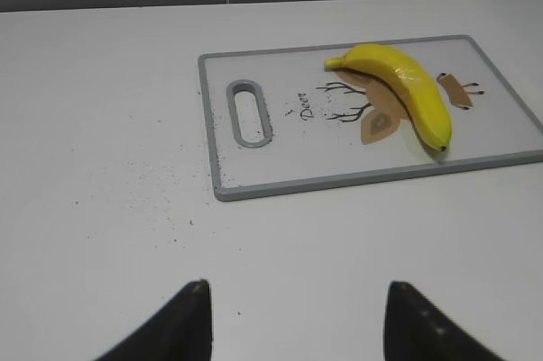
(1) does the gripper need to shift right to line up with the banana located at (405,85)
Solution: yes
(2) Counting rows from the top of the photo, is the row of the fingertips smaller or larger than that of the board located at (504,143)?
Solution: The row number is larger for the fingertips.
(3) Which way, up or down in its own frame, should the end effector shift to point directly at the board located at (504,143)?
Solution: You'd move down.
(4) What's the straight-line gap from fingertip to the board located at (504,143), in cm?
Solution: Close to 41.4 cm.
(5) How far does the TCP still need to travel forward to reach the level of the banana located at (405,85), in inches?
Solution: 15.1 in.
